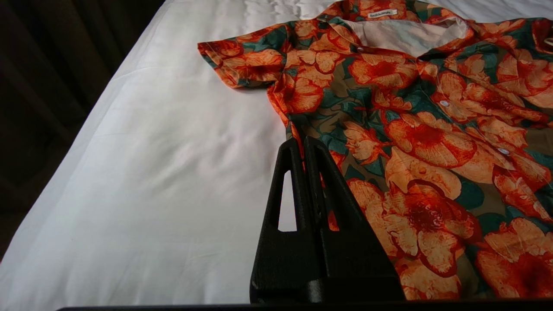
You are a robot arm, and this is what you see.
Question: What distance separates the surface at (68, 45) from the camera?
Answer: 115.6 centimetres.

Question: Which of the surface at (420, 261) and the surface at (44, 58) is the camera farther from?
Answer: The surface at (44, 58).

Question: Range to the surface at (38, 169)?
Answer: 112.0 centimetres.

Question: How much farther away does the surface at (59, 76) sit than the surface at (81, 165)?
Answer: 84.8 centimetres.

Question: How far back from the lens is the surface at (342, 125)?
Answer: 37.1 centimetres.

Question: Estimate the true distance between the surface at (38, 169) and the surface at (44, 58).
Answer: 44.1 centimetres.

